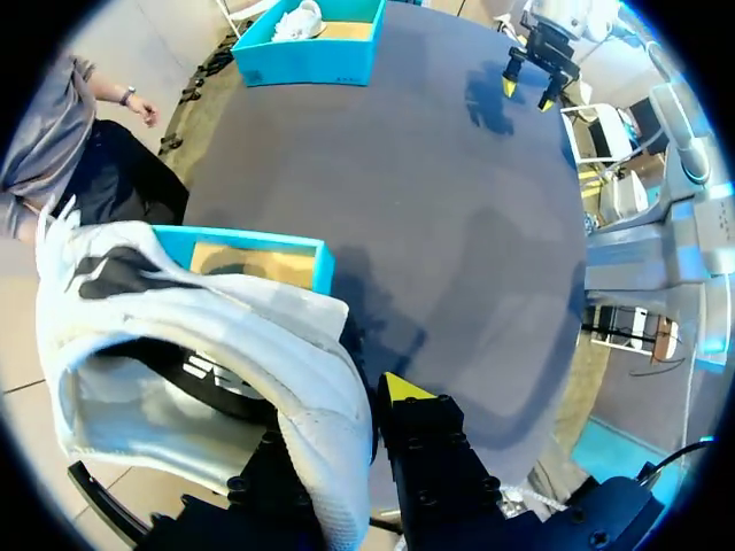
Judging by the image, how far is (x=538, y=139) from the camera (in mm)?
449

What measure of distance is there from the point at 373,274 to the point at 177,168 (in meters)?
1.659

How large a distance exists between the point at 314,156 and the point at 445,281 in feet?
1.121

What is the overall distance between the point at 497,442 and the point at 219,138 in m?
0.967

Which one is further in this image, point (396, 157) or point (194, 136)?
point (194, 136)

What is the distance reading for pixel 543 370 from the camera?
43.7cm

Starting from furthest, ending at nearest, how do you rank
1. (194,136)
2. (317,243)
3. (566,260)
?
1. (194,136)
2. (566,260)
3. (317,243)

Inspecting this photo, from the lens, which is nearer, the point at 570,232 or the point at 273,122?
the point at 273,122

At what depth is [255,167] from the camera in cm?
40.8

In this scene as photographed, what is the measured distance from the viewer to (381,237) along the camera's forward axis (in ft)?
1.377

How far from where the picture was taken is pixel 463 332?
426 mm

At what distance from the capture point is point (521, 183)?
1.447 ft

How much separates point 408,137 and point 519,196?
27.8 cm

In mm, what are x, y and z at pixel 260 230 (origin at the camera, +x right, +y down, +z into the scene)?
(-192, -93, 407)

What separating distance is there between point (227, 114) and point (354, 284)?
0.507 meters

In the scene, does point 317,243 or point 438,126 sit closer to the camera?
point 317,243

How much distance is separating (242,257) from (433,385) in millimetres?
426

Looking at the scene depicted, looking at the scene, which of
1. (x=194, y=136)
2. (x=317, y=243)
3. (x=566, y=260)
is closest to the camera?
(x=317, y=243)

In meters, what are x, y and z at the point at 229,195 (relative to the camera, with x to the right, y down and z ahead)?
(-0.269, -0.169, 0.405)

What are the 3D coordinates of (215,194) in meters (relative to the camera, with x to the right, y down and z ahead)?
(-0.305, -0.176, 0.403)

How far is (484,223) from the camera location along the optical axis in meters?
0.432

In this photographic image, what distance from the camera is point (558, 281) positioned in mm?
443

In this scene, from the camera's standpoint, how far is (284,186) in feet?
1.349
